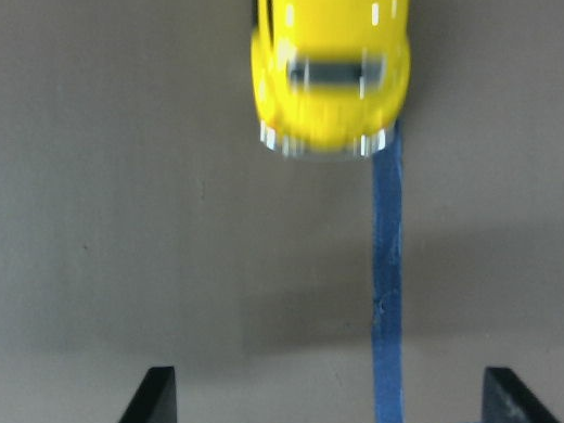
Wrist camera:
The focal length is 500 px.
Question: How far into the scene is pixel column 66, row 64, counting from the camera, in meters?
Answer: It's roughly 0.161 meters from the lens.

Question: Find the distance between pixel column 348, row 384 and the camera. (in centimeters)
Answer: Approximately 17.9 centimeters.

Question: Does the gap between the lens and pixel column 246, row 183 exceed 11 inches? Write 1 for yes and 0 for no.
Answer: 0

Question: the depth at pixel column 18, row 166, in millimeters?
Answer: About 165 millimeters.

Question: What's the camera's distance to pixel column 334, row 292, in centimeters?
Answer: Maybe 17.4 centimeters.

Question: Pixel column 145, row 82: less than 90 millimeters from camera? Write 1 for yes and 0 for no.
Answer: 0

